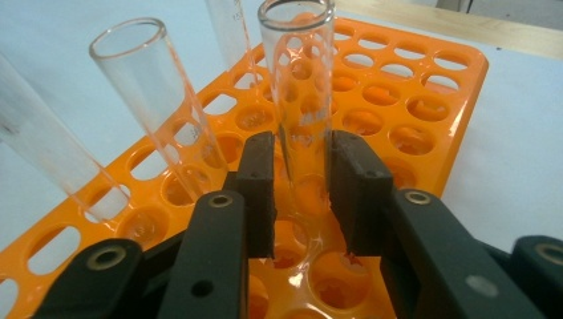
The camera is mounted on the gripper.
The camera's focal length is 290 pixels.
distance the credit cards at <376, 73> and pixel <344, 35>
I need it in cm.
I'd need a view that shows the credit cards, and this one doesn't.

dist the orange rack at <425, 100> to pixel <486, 68>, in cm?
roughly 4.8 centimeters

